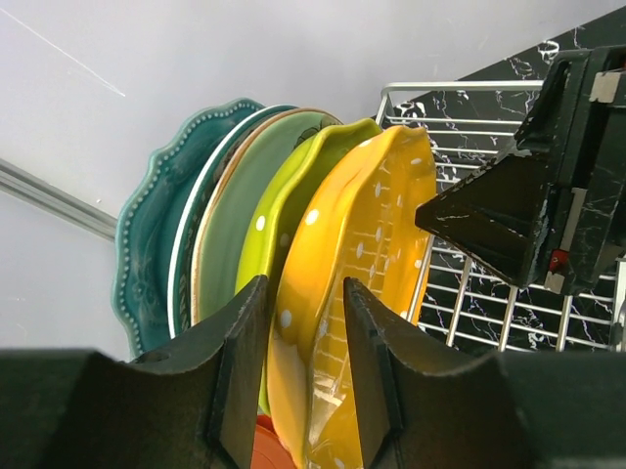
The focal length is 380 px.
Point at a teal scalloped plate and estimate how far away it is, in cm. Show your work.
Pixel: (149, 222)
Edges: (125, 324), (213, 108)
Size in pixels = √((213 − 125)² + (324 − 108)²) = 233 px
Physical size ≈ 13.0 cm
Distance from the camera = focal length × physical size ÷ size in pixels = 380 × 13.0 ÷ 233 = 21.2 cm
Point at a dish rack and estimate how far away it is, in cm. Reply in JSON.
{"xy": [581, 331], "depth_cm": 40.9}
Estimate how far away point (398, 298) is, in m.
0.260
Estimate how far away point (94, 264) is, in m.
0.667
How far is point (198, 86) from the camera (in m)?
0.511
